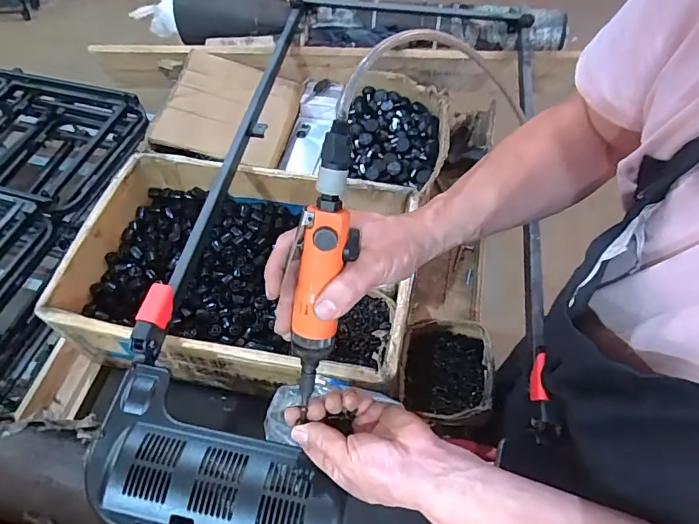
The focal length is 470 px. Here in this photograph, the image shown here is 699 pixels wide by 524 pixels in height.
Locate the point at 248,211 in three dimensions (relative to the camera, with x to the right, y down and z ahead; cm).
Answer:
(-18.9, -9.4, 86.1)

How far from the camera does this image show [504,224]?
476mm

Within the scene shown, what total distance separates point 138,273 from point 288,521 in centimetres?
50.4

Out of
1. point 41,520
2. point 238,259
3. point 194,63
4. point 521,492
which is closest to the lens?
point 521,492

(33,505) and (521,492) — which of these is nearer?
(521,492)

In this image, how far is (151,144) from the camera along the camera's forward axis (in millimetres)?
902

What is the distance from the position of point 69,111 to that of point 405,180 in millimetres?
1531

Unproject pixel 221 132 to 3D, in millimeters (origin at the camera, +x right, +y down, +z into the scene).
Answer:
(-261, -263, 935)

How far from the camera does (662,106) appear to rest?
31.2cm

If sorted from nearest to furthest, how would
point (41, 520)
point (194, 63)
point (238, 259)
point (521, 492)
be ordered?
point (521, 492) → point (41, 520) → point (238, 259) → point (194, 63)

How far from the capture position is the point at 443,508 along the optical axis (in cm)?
39.5

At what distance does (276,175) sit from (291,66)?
1.092 ft

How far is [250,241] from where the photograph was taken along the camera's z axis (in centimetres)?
84.0

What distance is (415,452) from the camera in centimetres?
41.7

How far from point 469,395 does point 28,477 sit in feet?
1.96

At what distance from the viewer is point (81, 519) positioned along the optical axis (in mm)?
504

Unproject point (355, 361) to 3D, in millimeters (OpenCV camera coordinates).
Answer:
(9, 156, 736)

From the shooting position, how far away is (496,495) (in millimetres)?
390

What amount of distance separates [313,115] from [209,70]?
0.25 meters

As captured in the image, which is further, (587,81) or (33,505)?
(33,505)

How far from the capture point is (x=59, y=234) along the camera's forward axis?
1358 mm

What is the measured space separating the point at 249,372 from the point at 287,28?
728mm

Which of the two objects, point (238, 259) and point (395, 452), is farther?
point (238, 259)
